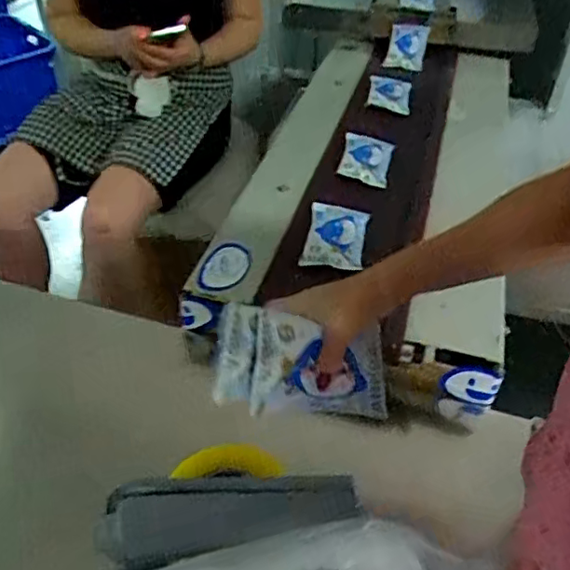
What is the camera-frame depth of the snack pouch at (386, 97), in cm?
121.0
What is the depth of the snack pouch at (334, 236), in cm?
86.3
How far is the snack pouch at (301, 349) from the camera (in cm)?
51.3
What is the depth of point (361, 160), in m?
1.01
